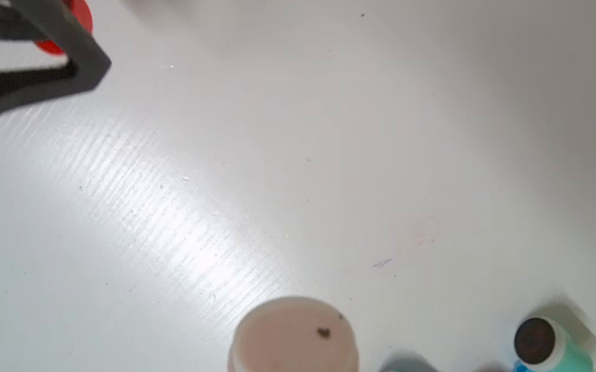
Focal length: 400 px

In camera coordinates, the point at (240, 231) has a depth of 8.7 inches.
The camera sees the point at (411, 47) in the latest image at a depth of 7.6 inches.
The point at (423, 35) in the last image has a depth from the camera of 7.5 inches.
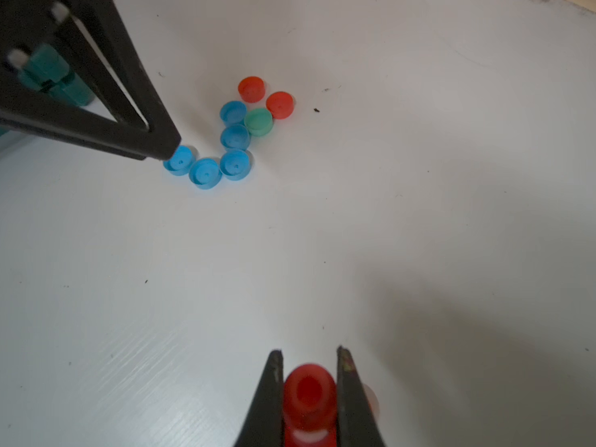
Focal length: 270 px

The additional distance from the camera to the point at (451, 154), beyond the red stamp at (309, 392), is 6.1 inches.
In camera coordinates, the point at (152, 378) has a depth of 7.4 inches.
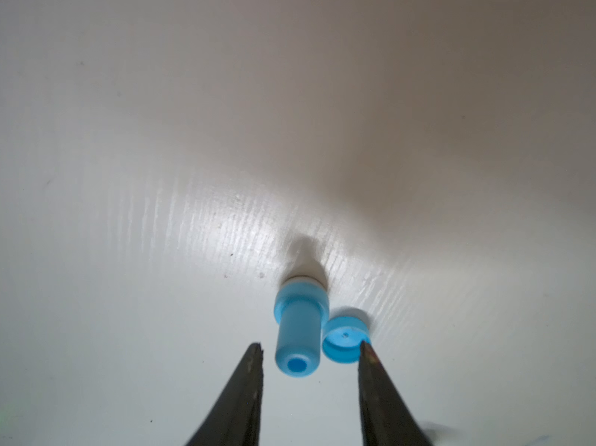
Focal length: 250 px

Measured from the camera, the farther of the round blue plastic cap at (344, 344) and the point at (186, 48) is the round blue plastic cap at (344, 344).
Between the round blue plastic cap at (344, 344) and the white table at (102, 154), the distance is 5.3 inches.
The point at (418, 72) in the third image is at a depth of 3.3 inches.
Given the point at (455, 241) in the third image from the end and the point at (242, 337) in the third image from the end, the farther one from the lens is the point at (455, 241) in the third image from the end.
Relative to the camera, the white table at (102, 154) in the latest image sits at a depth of 3.9 inches.
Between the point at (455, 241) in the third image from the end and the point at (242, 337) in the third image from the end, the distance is 6.5 inches.
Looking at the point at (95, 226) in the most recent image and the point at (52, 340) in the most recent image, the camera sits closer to the point at (95, 226) in the most recent image.
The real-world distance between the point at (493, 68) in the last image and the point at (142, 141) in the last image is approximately 5.1 inches.
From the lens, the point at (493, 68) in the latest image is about 3.2 inches away.
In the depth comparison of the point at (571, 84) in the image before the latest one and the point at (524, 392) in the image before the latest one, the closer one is the point at (524, 392) in the image before the latest one.
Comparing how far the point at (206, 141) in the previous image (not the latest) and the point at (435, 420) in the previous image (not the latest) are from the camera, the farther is the point at (206, 141) in the previous image (not the latest).
